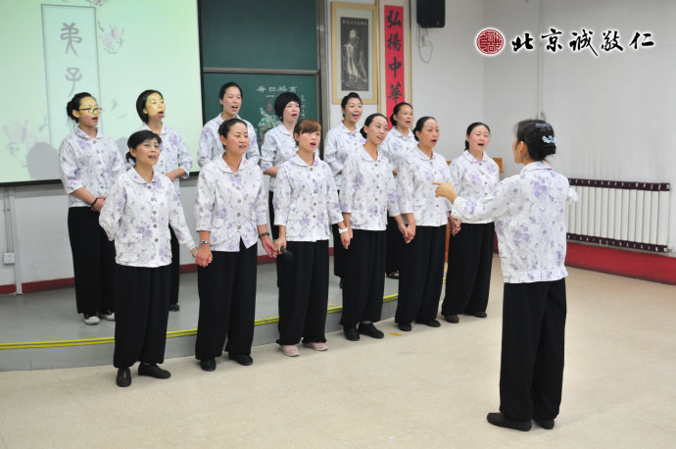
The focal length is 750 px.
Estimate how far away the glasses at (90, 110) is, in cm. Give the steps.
Edge pixels: (76, 110), (101, 110)
Physical span: about 17.4 cm
Span in the image = 101 - 76 = 25 px
Distance = focal length * physical span / span in the image = 750 * 17.4 / 25 = 522.0 cm
